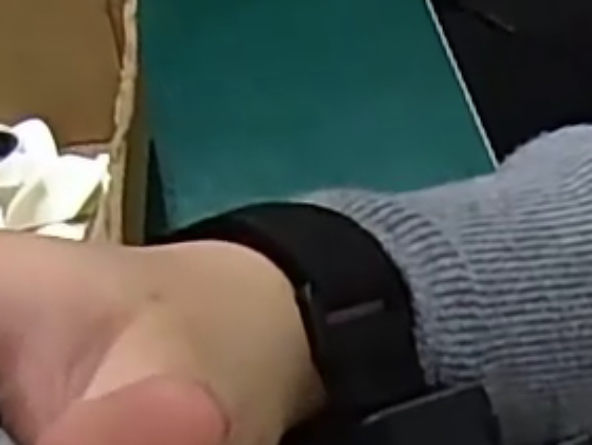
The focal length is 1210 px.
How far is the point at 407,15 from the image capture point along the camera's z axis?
0.891 metres

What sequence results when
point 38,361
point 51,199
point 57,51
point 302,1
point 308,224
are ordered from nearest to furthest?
point 38,361 → point 308,224 → point 51,199 → point 57,51 → point 302,1

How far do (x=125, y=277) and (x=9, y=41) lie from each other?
0.255 meters

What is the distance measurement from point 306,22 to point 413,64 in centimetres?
8.9

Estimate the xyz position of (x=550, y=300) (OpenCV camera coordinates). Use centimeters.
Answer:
(5.4, 1.7, 25.7)

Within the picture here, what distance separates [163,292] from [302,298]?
39 mm

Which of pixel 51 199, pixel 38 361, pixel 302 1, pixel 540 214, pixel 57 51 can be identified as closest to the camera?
pixel 38 361

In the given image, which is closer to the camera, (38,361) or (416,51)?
(38,361)

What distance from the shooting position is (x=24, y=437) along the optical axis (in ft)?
0.552

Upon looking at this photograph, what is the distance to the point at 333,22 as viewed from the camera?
2.882 feet

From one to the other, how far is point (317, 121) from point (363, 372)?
683 mm

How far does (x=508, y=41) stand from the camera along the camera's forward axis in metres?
0.796

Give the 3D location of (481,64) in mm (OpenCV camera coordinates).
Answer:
(124, -106, 811)

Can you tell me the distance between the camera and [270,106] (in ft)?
2.889

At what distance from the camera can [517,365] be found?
0.251 meters

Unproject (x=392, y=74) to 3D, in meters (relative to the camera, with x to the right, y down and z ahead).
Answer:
(0.072, -0.109, 0.898)

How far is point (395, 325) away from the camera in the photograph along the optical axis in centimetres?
22.8

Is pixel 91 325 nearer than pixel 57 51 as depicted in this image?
Yes

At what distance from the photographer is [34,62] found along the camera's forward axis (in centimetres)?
42.2

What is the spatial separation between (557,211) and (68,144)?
226 millimetres

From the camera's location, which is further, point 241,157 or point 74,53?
point 241,157

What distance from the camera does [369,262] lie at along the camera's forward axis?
9.13 inches
